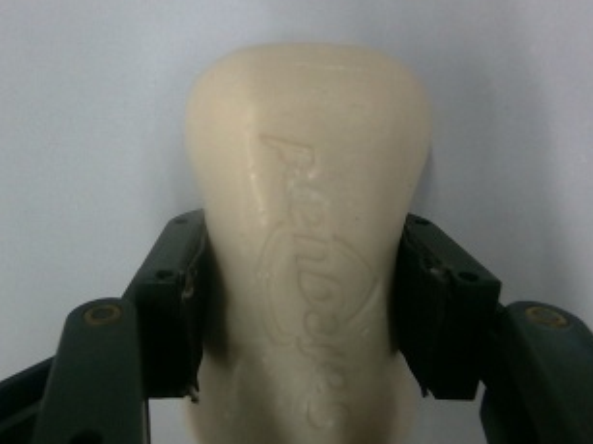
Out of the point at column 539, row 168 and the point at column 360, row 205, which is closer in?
Looks like the point at column 360, row 205.
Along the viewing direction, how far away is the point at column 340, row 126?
69 millimetres from the camera.
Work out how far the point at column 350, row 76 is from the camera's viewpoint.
Roughly 71 millimetres from the viewpoint.
